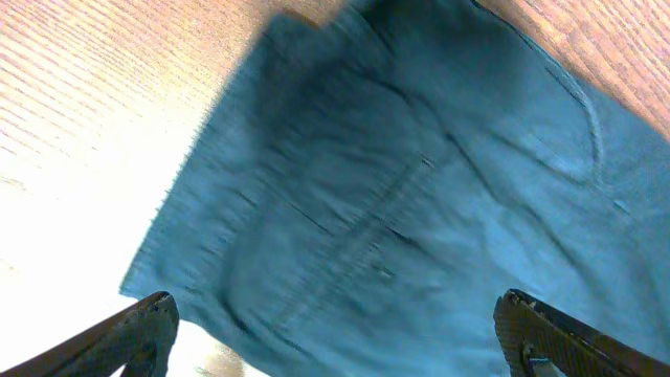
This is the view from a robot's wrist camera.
Prompt: What's the forward offset of the navy garment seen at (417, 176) from the fingertips along the tool axis in mm? Roughly is fine. Format: JSON
Response: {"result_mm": 143}

Prompt: Left or right of the gripper: the navy garment? Format: JSON
Response: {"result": "right"}

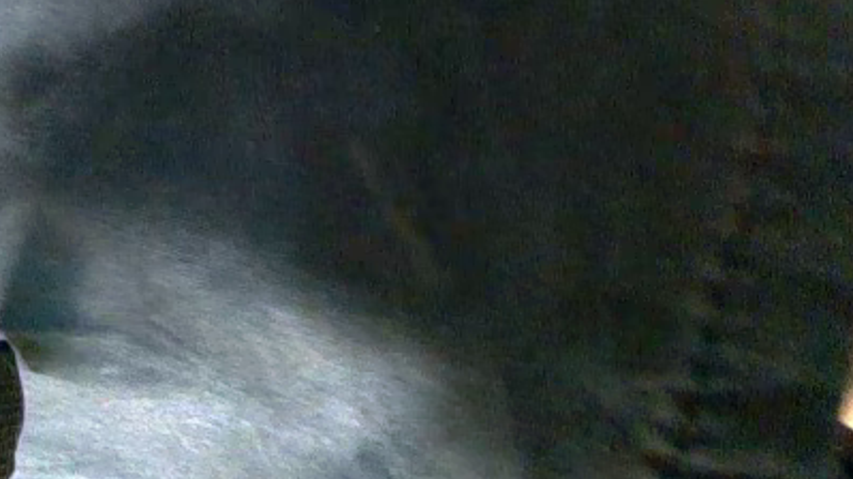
Prompt: What's the forward offset of the fabric seen at (321, 88) from the fingertips along the tool axis in mm? Roughly is fine. Format: JSON
Response: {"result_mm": 13}

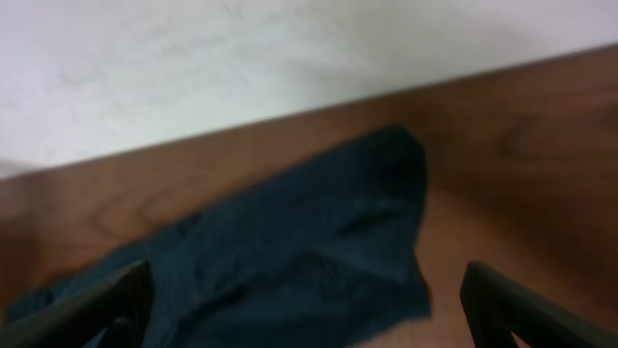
Prompt: What's the forward offset of the navy garment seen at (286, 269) from the fingertips along the tool axis in mm? Roughly is fine. Format: JSON
Response: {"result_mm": 186}

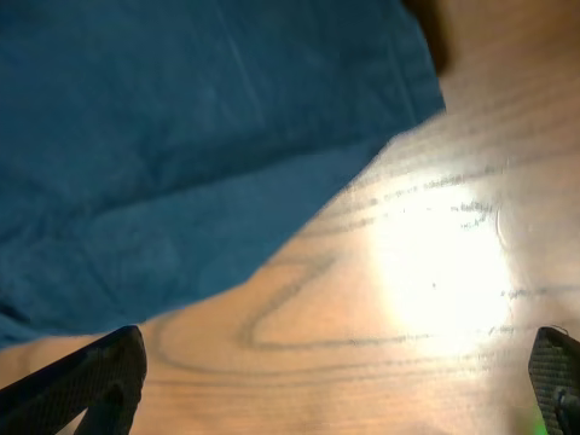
Prompt: What's the forward offset of the navy garment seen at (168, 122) from the fingertips along the tool axis in mm? Roughly is fine. Format: JSON
Response: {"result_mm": 143}

